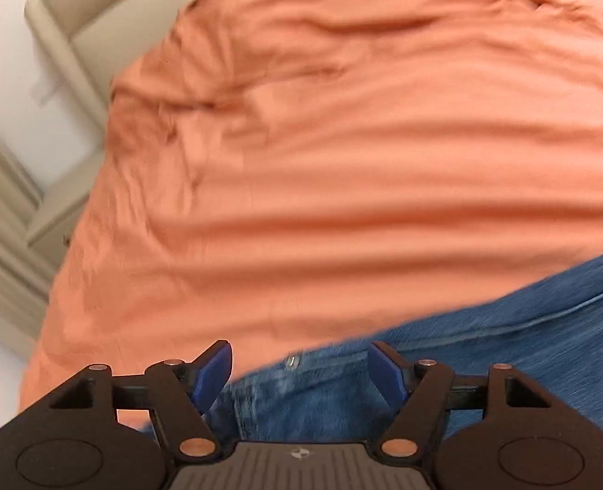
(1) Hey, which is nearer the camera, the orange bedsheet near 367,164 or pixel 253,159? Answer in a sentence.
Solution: Comparing how far the orange bedsheet near 367,164 and pixel 253,159 are from the camera, the nearer is the orange bedsheet near 367,164.
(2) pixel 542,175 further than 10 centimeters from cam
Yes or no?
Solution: yes
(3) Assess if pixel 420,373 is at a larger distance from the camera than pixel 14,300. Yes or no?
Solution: no
